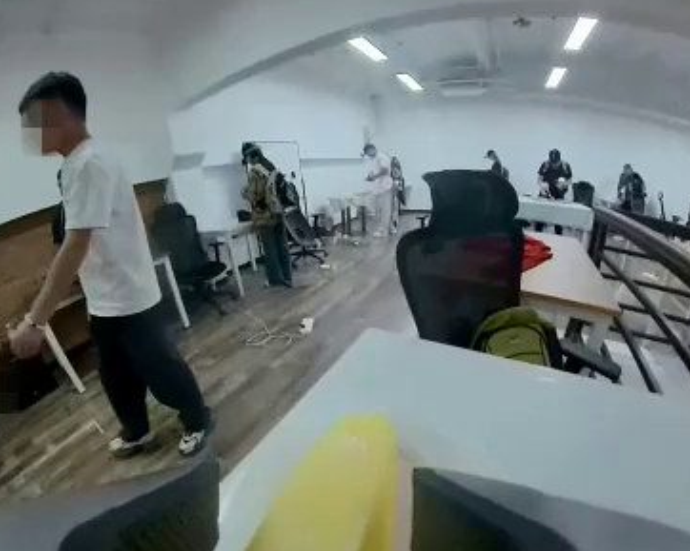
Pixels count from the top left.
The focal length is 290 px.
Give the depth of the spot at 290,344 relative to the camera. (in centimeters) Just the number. 208.8
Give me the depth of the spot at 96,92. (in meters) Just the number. 1.903
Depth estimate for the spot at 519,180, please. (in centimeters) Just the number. 534.8
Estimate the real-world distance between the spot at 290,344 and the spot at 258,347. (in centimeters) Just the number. 25.2
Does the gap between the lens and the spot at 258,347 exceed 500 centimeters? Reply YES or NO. NO
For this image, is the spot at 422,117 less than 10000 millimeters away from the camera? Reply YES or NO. YES
